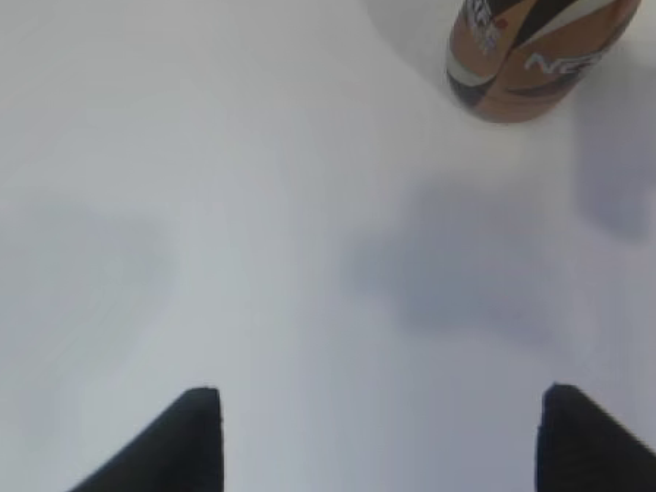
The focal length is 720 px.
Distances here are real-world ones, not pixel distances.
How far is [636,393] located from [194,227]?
20.1 centimetres

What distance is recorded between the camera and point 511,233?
1.031 ft

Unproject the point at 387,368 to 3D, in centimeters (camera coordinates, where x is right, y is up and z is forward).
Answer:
(2.5, -5.1, 29.9)

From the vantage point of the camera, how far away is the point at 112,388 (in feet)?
0.957

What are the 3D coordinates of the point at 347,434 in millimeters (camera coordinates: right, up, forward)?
(8, -76, 292)

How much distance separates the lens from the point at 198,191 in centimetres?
31.1

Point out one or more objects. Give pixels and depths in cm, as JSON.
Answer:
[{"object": "brown coffee bottle", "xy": [545, 24], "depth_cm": 24.2}]

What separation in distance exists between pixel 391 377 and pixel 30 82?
197 millimetres

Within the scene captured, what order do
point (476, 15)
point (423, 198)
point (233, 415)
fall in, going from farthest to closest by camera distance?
point (423, 198) > point (233, 415) > point (476, 15)

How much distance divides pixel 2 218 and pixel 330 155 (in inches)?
5.39

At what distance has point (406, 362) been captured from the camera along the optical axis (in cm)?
30.0

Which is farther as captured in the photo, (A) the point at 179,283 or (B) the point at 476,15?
(A) the point at 179,283

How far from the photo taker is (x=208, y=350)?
297mm

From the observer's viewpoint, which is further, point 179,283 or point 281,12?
point 281,12

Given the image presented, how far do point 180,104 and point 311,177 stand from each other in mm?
65

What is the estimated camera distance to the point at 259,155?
0.315 meters

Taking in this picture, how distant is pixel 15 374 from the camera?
11.46 inches

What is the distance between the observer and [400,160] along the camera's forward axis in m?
0.318
